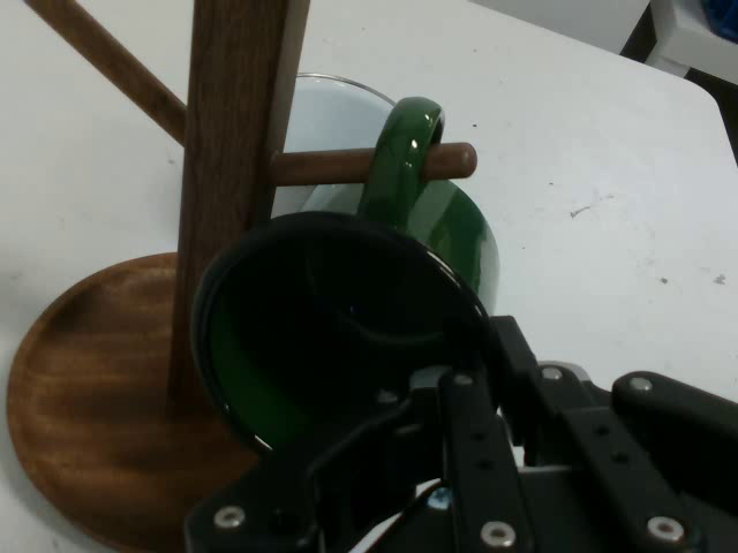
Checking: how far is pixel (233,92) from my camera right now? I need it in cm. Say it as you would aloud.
Nineteen centimetres.
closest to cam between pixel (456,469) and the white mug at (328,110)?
Pixel (456,469).
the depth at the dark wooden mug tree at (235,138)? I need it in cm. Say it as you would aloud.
Nineteen centimetres.
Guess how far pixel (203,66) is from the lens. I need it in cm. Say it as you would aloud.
Eighteen centimetres.
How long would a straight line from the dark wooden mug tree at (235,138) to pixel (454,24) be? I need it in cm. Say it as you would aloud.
Forty-three centimetres.
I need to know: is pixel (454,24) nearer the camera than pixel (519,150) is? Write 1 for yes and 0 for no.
0
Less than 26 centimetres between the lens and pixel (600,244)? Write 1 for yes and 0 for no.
0
